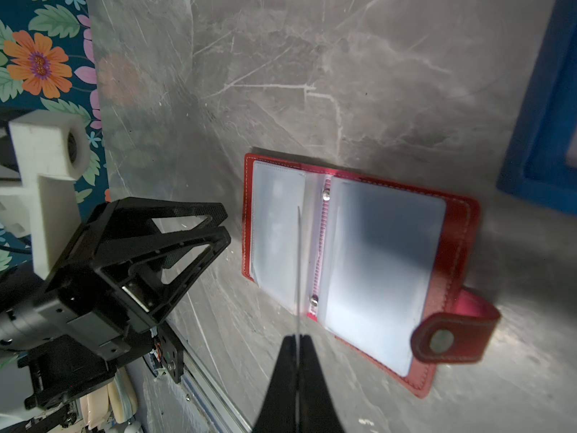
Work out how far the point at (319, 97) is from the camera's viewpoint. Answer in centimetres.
The camera is 15 cm from the point at (319, 97).
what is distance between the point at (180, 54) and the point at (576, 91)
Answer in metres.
They're about 0.30 m apart.
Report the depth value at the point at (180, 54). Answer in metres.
Maybe 0.25 m.
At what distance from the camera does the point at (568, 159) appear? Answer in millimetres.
About 80 mm.
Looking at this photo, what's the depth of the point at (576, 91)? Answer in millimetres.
The point at (576, 91) sits about 77 mm away.
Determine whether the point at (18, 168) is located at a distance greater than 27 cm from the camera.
no
